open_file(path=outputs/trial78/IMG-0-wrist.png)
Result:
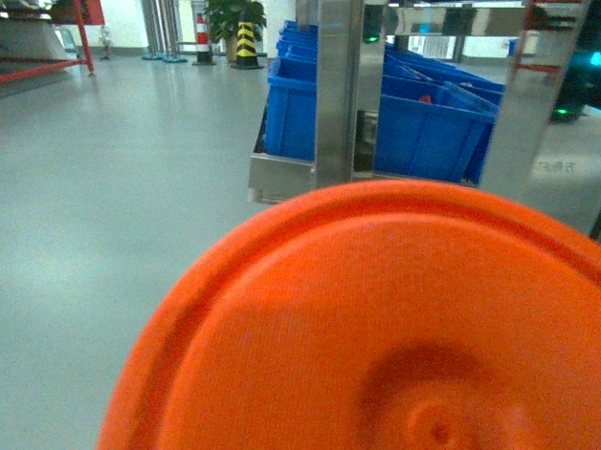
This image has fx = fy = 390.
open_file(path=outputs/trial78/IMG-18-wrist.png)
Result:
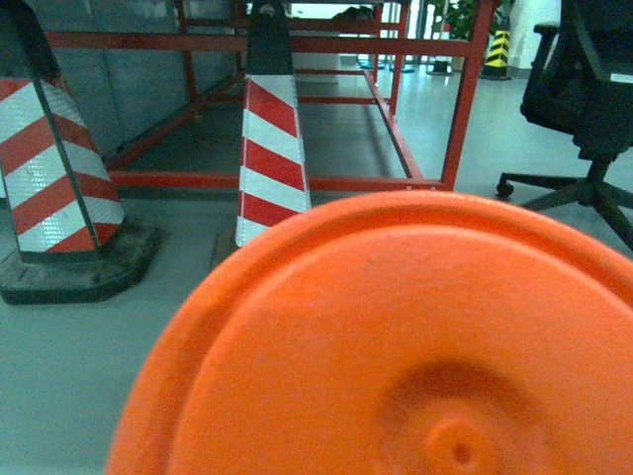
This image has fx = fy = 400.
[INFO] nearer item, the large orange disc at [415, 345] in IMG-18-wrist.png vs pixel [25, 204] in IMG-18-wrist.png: large orange disc at [415, 345] in IMG-18-wrist.png
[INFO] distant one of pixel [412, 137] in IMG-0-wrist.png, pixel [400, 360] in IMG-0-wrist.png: pixel [412, 137] in IMG-0-wrist.png
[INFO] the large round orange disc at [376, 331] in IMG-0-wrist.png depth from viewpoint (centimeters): 7.9
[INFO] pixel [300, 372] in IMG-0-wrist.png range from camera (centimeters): 7.5
